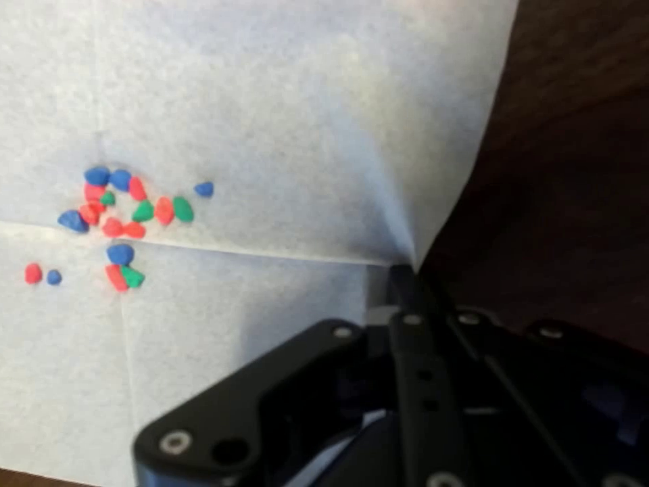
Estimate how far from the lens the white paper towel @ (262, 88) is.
6.0 inches
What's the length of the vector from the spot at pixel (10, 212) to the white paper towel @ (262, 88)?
4.0 inches
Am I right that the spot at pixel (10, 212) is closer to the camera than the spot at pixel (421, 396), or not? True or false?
false
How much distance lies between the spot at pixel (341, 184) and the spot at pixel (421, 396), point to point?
3.4 inches
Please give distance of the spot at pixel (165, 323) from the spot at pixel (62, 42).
3.9 inches
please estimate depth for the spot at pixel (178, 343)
7.4 inches
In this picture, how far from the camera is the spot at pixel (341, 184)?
6.3 inches
